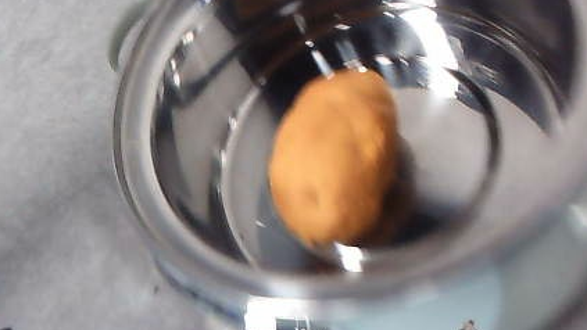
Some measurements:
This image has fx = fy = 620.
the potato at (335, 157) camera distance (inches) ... 11.8
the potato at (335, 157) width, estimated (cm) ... 6.6
